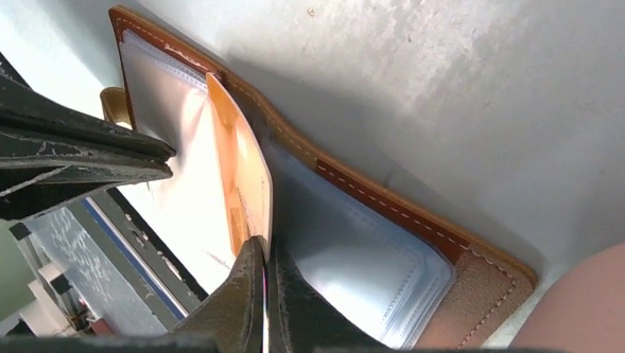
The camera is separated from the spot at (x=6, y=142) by 14 cm.
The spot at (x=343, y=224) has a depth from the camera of 13 cm.
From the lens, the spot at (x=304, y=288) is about 10 cm away.
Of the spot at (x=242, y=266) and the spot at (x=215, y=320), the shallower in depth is the spot at (x=215, y=320).
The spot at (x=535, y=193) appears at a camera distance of 9 cm.
